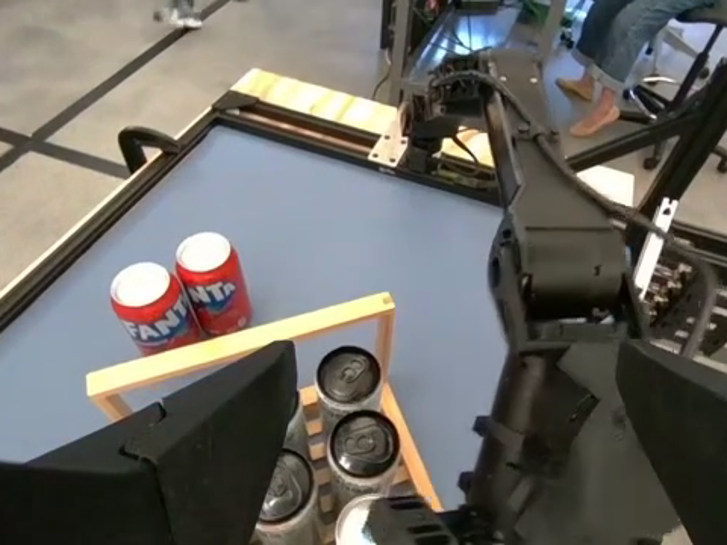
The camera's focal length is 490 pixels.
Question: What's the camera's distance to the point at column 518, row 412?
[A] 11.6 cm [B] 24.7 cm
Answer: B

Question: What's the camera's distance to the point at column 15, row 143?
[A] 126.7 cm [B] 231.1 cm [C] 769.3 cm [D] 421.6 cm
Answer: B

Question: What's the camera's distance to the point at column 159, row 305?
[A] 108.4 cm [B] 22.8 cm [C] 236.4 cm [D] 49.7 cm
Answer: D

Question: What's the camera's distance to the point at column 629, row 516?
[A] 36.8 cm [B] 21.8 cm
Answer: B

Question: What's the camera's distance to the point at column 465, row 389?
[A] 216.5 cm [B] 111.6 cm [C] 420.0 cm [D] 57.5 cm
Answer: D

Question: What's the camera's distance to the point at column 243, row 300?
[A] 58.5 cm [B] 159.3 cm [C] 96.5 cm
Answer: A

